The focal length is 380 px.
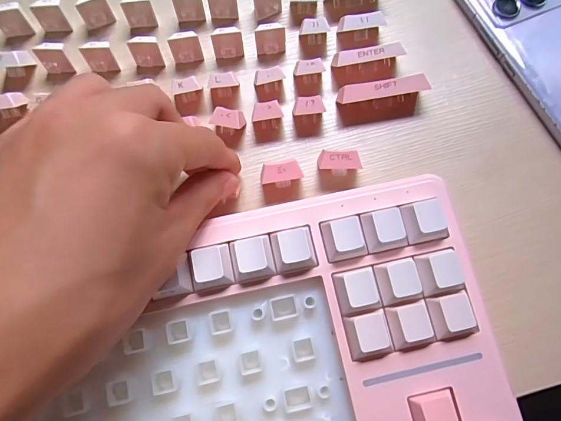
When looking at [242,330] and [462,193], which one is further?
[462,193]

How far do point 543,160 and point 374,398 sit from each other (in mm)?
161

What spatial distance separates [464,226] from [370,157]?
0.206 feet

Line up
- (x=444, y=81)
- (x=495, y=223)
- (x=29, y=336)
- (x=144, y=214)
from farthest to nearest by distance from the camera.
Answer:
(x=444, y=81)
(x=495, y=223)
(x=144, y=214)
(x=29, y=336)

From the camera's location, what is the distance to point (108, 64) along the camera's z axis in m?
0.229

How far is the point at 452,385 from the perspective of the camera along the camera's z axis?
16.2 cm

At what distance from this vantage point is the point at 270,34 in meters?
0.226

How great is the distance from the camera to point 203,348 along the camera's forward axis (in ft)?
0.560

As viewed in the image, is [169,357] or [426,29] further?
[426,29]

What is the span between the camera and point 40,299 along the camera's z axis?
103mm

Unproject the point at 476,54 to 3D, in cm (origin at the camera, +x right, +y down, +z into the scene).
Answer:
(12.0, -9.5, 23.3)

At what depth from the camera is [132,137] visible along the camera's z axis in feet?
0.391

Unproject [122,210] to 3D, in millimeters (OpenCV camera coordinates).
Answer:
(-49, 0, 117)

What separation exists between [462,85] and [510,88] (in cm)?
2.7

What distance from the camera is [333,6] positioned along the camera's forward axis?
0.243 m

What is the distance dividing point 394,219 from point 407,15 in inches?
6.08

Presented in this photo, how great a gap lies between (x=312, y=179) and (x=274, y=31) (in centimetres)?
9.2

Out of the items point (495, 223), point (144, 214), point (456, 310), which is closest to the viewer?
point (144, 214)

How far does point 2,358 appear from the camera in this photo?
0.099 m

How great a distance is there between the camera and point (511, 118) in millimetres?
220

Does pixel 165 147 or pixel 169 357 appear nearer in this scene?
pixel 165 147

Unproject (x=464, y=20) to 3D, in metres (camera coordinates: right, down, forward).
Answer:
(0.116, -0.120, 0.241)

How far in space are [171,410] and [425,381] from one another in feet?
0.358
